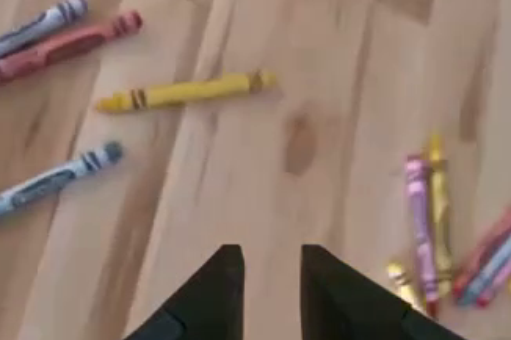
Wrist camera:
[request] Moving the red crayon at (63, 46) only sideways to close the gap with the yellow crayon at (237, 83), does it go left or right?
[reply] right
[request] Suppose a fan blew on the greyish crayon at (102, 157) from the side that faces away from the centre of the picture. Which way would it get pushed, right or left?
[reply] right
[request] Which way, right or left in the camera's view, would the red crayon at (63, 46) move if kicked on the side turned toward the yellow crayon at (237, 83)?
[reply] left
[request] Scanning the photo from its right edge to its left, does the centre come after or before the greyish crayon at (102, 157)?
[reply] before
